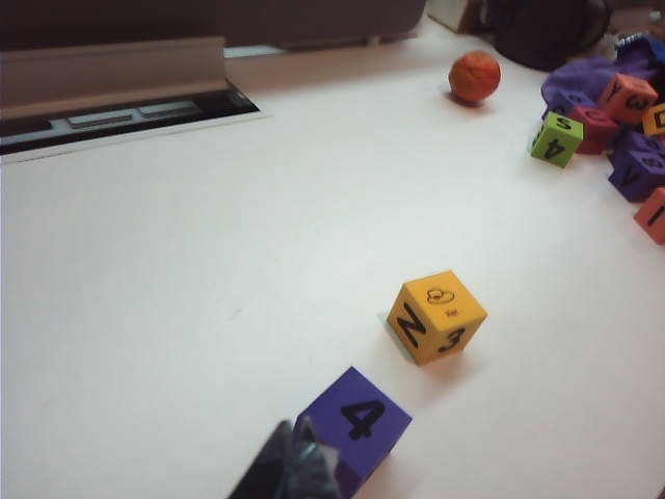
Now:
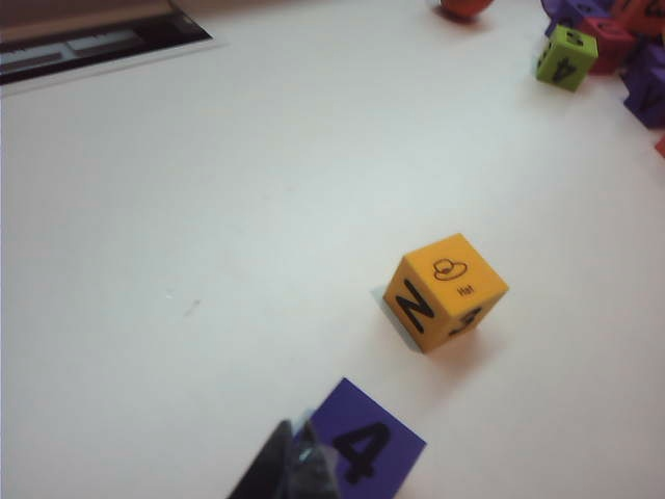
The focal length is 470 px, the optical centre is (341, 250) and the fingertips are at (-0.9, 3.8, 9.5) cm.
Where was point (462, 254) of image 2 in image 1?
[451, 285]
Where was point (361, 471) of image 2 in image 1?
[361, 432]
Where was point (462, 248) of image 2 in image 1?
[451, 281]
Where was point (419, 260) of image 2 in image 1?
[416, 287]
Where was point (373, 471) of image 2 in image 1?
[370, 433]
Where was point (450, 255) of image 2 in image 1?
[441, 285]
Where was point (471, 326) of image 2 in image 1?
[458, 347]
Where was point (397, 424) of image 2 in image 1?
[391, 403]
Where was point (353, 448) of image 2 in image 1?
[356, 415]
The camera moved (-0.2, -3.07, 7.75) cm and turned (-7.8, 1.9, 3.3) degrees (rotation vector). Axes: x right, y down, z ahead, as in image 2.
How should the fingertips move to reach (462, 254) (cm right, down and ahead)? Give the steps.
Same point in image 1: (451, 285)
Lens distortion: small
With the camera's turn undone = (451, 285) rotated by (7.8, -1.9, -3.3) degrees = (435, 215)
Disparity in y = 215 − 254 = -39 px
Pixels from centre = 215 − 250 = -35 px
Depth = (focal length × move down − pixels from centre × move ahead) / disparity = (470 × (-3.07) − (-35) × 7.75) / (-39) = (-1442.9 − (-271.25)) / (-39) = -1171.65 / (-39) = 30.0 cm
Right of the camera = (x − centre x) × depth / focal length = (462 − 341) × 30.0 / 470 = 7.7 cm
Down from the camera = (y − centre y) × depth / focal length = (254 − 250) × 30.0 / 470 = 0.3 cm
From the fingertips = (right, down, depth) − fingertips = (7.7, 0.3, 30.0) − (-0.9, 3.8, 9.5) = (8.6, -3.5, 20.5) cm
Would the fingertips close on that exact spot? no
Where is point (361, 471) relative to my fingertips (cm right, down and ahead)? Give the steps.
Same point in image 1: (361, 432)
Lens distortion: small
With the camera's turn undone = (361, 432) rotated by (7.8, -1.9, -3.3) degrees = (353, 361)
Disparity in y = 361 − 471 = -110 px
Pixels from centre = 361 − 250 = 111 px
Depth = (focal length × move down − pixels from centre × move ahead) / disparity = (470 × (-3.07) − 111 × 7.75) / (-110) = (-1442.9 − 860.25) / (-110) = -2303.15 / (-110) = 20.9 cm
Right of the camera = (x − centre x) × depth / focal length = (361 − 341) × 20.9 / 470 = 0.9 cm
Down from the camera = (y − centre y) × depth / focal length = (471 − 250) × 20.9 / 470 = 9.8 cm
From the fingertips = (right, down, depth) − fingertips = (0.9, 9.8, 20.9) − (-0.9, 3.8, 9.5) = (1.8, 6.0, 11.4) cm
Would the fingertips close on that exact spot? no
